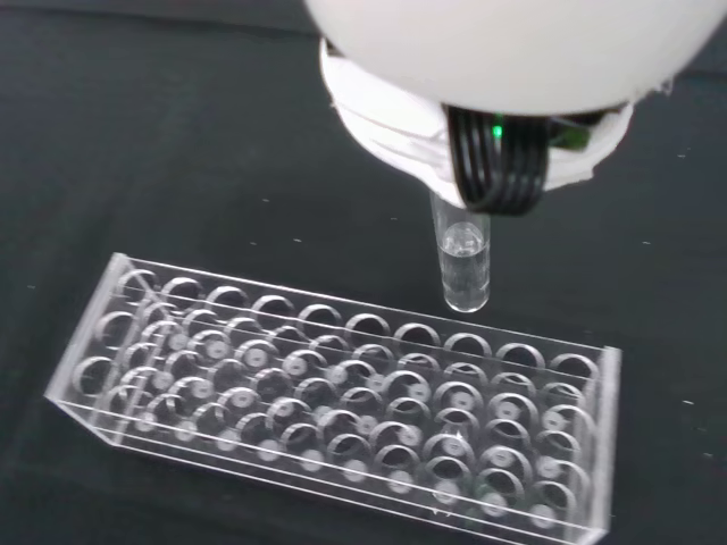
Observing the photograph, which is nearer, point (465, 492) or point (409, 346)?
point (465, 492)

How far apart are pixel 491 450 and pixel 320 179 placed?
20.9 cm

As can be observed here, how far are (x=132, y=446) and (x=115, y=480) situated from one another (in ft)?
0.062

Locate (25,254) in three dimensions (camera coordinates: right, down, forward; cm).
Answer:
(-21.9, -1.2, 45.1)

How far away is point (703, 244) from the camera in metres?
0.422

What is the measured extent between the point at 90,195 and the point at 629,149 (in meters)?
0.361

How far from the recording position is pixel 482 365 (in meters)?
0.389

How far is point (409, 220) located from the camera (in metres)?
0.444

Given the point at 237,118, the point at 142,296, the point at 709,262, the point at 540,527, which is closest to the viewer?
the point at 540,527

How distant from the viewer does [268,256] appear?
0.438 m

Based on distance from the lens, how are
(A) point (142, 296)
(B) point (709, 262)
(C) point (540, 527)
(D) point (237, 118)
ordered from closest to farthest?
(C) point (540, 527)
(A) point (142, 296)
(B) point (709, 262)
(D) point (237, 118)

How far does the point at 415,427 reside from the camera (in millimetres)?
374

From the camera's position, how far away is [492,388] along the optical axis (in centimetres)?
38.2

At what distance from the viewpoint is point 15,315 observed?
1.408 feet

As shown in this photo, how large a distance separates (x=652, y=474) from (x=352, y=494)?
153 millimetres

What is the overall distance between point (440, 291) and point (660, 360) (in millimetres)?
128

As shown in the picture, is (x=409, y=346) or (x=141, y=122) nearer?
(x=409, y=346)

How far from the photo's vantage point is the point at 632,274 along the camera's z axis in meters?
0.415

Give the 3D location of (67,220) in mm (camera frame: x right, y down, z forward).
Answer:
(-198, -35, 462)

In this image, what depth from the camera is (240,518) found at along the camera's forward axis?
1.176 ft

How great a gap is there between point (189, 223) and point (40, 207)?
0.341ft

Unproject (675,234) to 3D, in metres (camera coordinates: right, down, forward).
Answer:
(0.188, -0.024, 0.427)
